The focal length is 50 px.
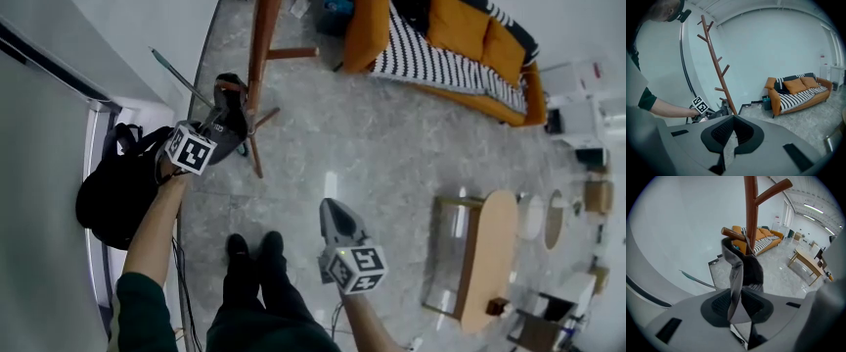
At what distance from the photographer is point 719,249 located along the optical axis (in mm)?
1256

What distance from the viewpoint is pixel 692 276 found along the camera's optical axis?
277 millimetres

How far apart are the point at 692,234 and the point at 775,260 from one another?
197.2 centimetres

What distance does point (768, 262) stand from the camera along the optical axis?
1.182 m

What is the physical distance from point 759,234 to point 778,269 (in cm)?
103.1

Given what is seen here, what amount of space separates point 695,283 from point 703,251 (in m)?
0.961

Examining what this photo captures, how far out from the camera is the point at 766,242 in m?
1.107

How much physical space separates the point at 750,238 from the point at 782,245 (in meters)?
2.718

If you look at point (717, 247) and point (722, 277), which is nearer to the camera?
point (722, 277)

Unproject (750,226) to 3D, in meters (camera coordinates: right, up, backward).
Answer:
(0.041, 0.110, -0.126)

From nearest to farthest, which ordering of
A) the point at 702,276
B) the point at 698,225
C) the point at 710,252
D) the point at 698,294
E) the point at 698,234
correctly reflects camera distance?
the point at 698,294 → the point at 702,276 → the point at 698,225 → the point at 698,234 → the point at 710,252

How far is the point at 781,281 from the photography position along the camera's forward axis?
834mm

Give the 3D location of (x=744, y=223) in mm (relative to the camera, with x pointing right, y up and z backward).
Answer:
(216, 1066, -1140)

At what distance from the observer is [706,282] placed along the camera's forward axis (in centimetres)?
54.1

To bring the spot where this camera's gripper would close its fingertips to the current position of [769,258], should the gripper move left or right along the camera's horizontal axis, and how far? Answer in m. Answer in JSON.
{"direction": "right", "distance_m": 0.903}

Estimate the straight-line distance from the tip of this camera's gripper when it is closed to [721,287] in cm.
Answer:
89.6

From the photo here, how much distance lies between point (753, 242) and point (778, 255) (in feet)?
5.798

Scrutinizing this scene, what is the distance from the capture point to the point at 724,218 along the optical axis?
84.4cm

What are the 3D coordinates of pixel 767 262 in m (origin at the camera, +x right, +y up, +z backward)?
(0.800, 0.058, -1.193)

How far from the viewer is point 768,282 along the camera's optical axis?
34.14 inches

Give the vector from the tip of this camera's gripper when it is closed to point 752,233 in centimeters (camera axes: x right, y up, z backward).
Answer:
(4.2, 14.8, -3.1)

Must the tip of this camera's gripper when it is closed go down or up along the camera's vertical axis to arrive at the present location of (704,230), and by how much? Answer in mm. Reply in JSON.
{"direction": "up", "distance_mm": 708}

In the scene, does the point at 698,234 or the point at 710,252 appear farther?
the point at 710,252

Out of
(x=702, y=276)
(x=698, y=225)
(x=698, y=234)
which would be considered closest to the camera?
(x=702, y=276)

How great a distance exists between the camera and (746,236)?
0.143 m

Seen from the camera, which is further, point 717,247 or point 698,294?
point 717,247

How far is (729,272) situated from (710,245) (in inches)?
28.79
